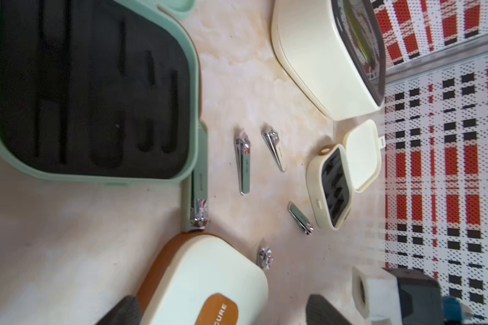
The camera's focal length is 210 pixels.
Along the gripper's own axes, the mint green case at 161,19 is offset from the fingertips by 39 mm left, 118 mm up and 110 mm forward.
